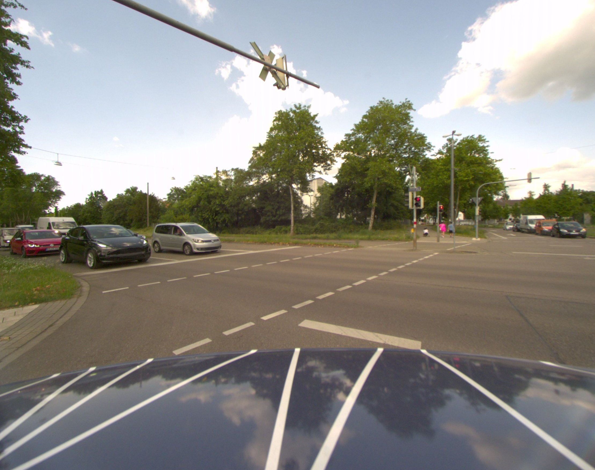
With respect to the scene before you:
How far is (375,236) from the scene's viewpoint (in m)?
22.0

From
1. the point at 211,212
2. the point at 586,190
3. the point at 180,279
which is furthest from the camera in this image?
the point at 586,190

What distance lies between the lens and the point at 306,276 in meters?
7.67

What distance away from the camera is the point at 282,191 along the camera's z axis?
35328 millimetres

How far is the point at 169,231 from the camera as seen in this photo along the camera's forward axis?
42.3 ft

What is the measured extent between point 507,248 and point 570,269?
8325 millimetres

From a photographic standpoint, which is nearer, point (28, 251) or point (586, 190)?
point (28, 251)

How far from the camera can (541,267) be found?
27.6 feet

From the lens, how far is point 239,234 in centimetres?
3453

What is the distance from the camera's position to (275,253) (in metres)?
13.3

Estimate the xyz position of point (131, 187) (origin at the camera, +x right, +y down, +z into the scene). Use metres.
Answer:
(-42.75, -12.23, 62.73)

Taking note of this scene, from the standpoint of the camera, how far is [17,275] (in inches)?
273

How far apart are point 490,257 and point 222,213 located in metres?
30.2

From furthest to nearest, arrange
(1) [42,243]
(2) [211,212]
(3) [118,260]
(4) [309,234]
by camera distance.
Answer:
(2) [211,212] → (4) [309,234] → (1) [42,243] → (3) [118,260]

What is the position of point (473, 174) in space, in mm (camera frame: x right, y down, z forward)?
(23255, -7986, 32119)

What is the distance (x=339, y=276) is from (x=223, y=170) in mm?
33441

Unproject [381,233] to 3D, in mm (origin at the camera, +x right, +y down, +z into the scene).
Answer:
(9293, -140, 27141)

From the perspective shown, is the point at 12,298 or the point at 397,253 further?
the point at 397,253

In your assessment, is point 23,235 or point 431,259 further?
point 23,235

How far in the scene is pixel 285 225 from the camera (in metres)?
36.5

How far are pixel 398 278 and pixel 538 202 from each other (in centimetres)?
4812

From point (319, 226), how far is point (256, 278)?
78.2 feet

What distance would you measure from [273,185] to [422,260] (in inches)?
950
